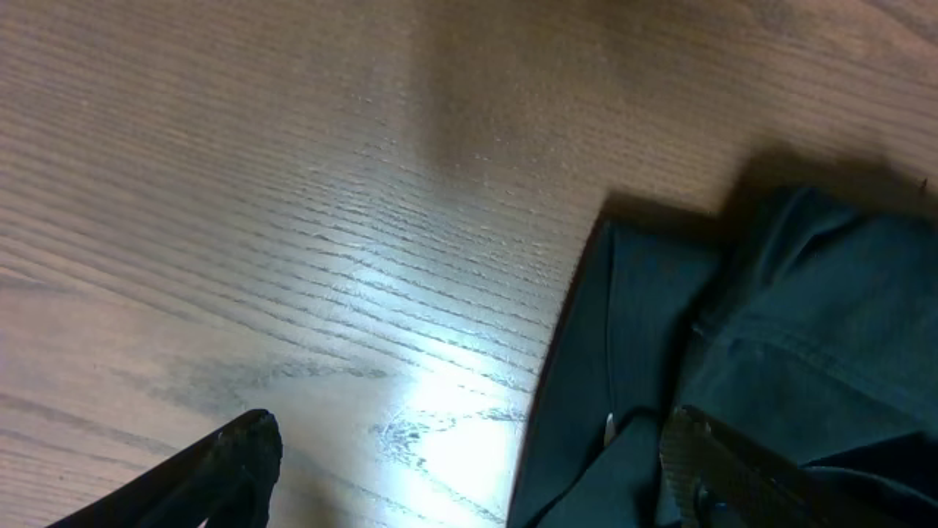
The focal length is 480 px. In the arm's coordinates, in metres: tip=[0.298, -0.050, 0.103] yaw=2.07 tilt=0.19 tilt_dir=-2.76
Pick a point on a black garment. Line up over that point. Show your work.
Black garment: at (777, 332)
Going straight down, the gripper lands at: (464, 271)
Offset right in the image ≈ 0.121 m
Offset up in the image ≈ -0.016 m
Image right, in the arm's axes = (cos(yaw), sin(yaw)) = (cos(2.07), sin(2.07)) = (-0.479, 0.878)
Image up, in the arm's axes = (-sin(yaw), cos(yaw)) = (-0.878, -0.479)
Move = offset right * image right + offset up * image up = 0.121 * (-0.479, 0.878) + (-0.016) * (-0.878, -0.479) = (-0.044, 0.114) m
Target = tip + move = (0.298, -0.050) + (-0.044, 0.114) = (0.254, 0.064) m
Length of the move = sqrt((-0.044)^2 + 0.114^2) = 0.122 m
Lined up already (within 0.02 m)? 0.122 >= 0.02, so no
